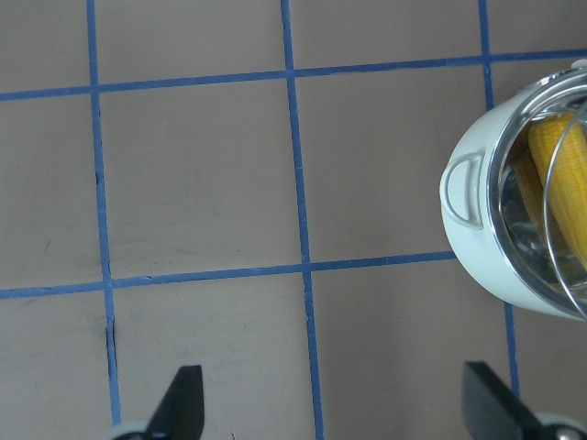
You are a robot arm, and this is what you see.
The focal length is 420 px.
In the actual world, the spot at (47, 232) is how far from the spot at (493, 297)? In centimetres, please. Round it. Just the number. 54
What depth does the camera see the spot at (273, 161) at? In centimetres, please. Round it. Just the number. 51
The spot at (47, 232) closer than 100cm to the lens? Yes
